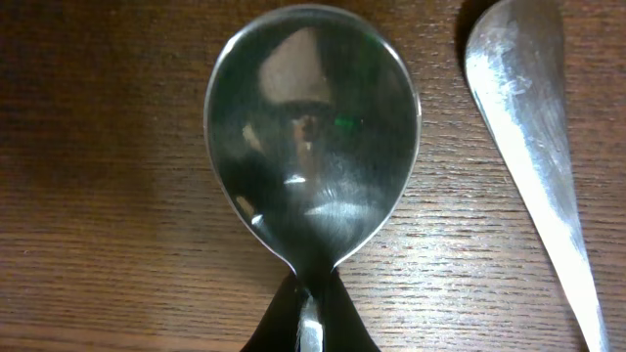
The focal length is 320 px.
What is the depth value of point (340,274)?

It's roughly 9.2 cm from the lens.

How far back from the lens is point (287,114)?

7.2 cm or so.

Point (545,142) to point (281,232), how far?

Close to 6.7 cm.

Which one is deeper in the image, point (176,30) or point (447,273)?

It would be point (447,273).

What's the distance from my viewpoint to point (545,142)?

Maybe 7.4 cm.

